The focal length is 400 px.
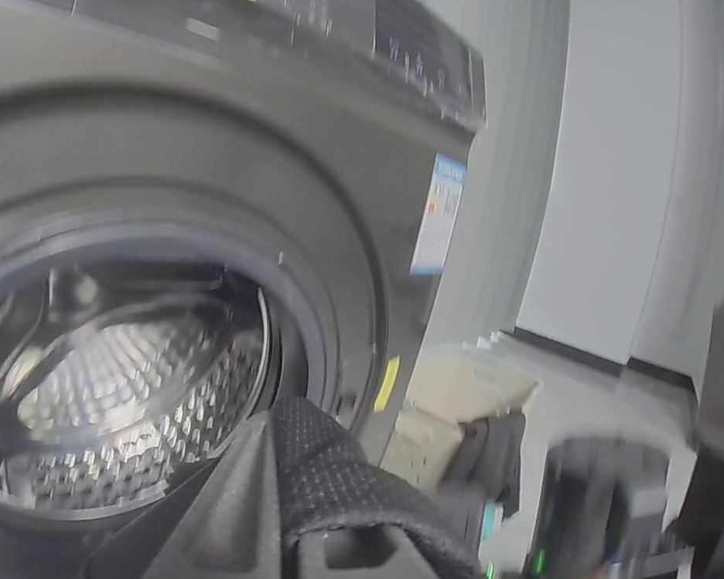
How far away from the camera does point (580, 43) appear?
212.4cm

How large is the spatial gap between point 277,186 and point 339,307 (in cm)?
12.7

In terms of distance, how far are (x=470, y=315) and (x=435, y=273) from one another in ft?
5.324

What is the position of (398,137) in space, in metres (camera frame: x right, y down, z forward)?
(0.032, -0.121, 0.315)

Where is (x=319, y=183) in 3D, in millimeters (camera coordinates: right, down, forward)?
(-29, -75, 278)

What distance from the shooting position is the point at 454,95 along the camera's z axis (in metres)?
0.346

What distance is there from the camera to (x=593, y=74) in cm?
211.2

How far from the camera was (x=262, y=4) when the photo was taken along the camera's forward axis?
18.4 cm

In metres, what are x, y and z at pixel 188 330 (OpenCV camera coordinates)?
(-0.263, 0.071, 0.591)

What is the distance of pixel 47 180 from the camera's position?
154 millimetres

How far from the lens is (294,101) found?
0.230 metres

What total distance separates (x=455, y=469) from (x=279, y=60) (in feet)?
2.110

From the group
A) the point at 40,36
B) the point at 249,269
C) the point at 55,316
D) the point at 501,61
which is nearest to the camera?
the point at 40,36

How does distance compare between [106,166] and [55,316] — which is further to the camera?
[55,316]

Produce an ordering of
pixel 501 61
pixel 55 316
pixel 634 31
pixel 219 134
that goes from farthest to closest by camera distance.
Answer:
pixel 634 31
pixel 501 61
pixel 55 316
pixel 219 134

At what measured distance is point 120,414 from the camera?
1.691 ft

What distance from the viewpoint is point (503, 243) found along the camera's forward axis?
2.014 meters

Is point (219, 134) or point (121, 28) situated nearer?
point (121, 28)

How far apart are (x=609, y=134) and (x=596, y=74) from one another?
0.383 meters

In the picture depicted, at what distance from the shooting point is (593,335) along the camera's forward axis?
7.385 feet

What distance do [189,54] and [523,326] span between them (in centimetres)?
255.5

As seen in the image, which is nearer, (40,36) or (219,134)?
(40,36)

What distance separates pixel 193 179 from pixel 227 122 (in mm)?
39
